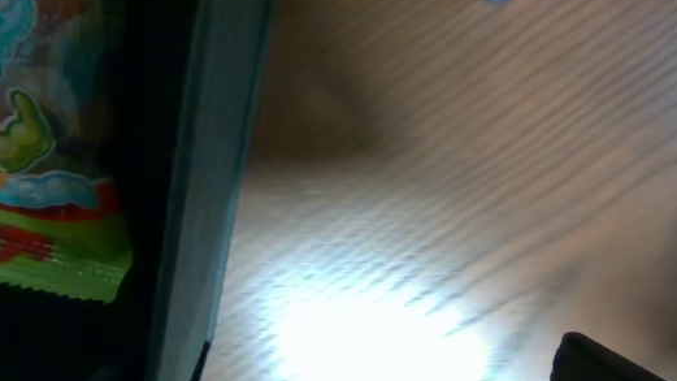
What's the planar correction from the current tool axis to the candy packet near (x=30, y=219)?
A: 0.085 m to the left, 0.020 m down
B: 0.085 m to the left, 0.020 m up
C: 0.085 m to the right, 0.020 m down
D: 0.085 m to the right, 0.020 m up
=> B: 0.085 m to the left, 0.020 m up
How far forward is the candy packet near (x=30, y=219), measured from the fingertips along where the gripper points?
A: 0.014 m
B: 0.026 m
C: 0.049 m
=> B: 0.026 m
